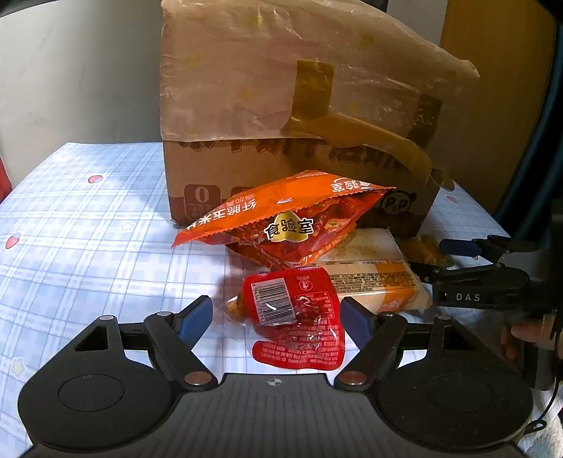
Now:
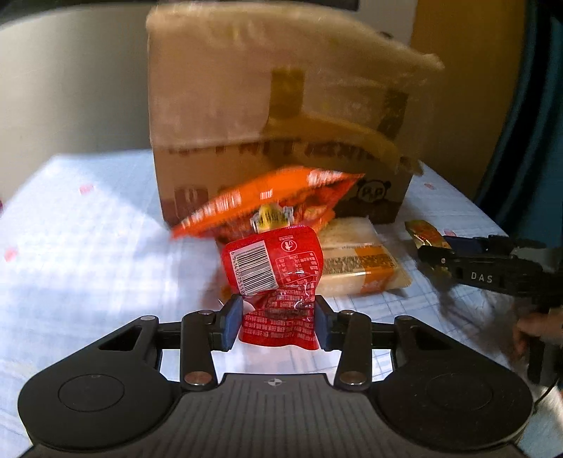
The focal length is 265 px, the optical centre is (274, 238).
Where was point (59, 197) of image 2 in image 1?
[67, 186]
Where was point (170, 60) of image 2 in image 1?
[186, 47]
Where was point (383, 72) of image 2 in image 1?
[417, 75]
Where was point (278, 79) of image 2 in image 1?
[304, 74]
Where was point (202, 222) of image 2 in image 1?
[211, 227]
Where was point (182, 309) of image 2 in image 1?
hidden
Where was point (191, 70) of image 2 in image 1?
[208, 59]
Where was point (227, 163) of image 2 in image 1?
[243, 162]
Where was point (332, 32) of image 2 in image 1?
[365, 27]
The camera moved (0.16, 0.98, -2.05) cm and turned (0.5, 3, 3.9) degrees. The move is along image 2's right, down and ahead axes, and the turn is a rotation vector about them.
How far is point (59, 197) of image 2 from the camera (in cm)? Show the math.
Match in image 1: (67, 186)
Lens distortion: too large to triangulate
Estimated depth ≈ 31.1 cm
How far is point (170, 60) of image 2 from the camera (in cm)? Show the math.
Match in image 1: (186, 47)
Lens distortion: too large to triangulate
Estimated depth ≈ 17.2 cm
